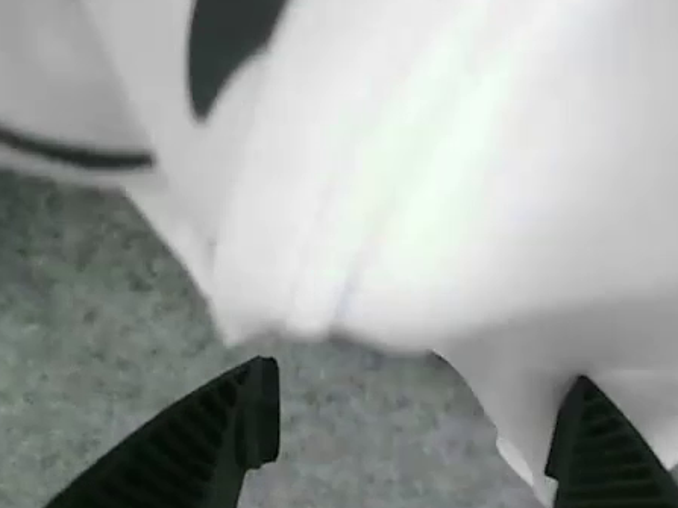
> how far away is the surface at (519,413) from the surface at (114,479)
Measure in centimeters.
8.4 cm.
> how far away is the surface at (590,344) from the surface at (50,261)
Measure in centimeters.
10.5 cm.
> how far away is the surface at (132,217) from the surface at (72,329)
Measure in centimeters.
3.3 cm.
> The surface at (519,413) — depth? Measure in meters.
0.143 m.
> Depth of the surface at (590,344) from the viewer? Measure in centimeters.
13.1 cm.
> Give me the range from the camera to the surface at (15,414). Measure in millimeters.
158 mm.
